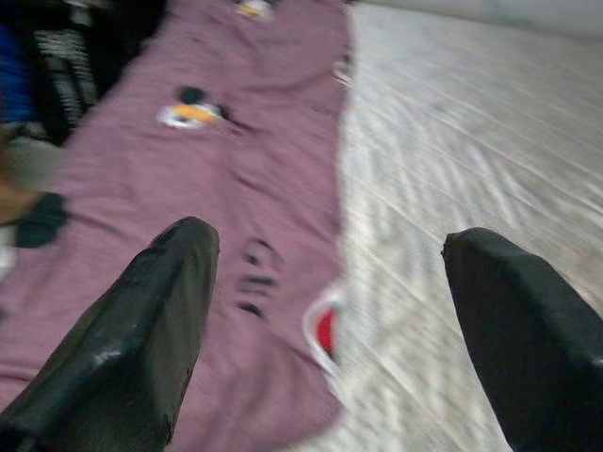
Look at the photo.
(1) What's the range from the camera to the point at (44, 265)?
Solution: 43.6 centimeters
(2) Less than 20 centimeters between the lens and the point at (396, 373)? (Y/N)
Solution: N
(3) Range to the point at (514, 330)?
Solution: 7.0 centimeters
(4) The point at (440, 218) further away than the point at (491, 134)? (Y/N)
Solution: N
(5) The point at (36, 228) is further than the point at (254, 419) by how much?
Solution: 14.6 centimeters
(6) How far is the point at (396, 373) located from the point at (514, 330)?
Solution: 37.7 centimeters
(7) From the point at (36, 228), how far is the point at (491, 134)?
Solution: 78.6 centimeters
